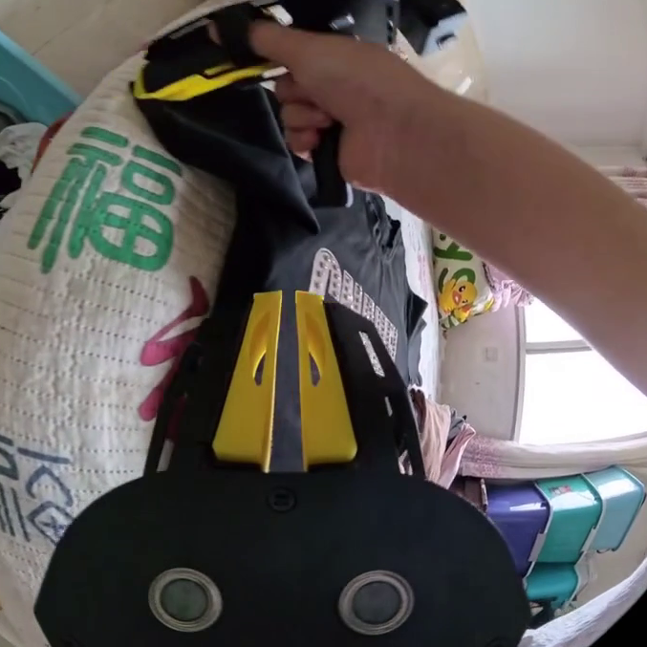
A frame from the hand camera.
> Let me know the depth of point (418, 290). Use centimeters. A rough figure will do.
roughly 115 centimeters
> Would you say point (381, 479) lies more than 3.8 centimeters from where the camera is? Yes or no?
yes
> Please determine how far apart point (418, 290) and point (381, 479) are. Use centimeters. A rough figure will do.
roughly 118 centimeters
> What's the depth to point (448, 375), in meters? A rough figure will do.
roughly 2.33 meters
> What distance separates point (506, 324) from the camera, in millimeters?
roughly 2166 millimeters
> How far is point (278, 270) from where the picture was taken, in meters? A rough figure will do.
roughly 0.29 meters
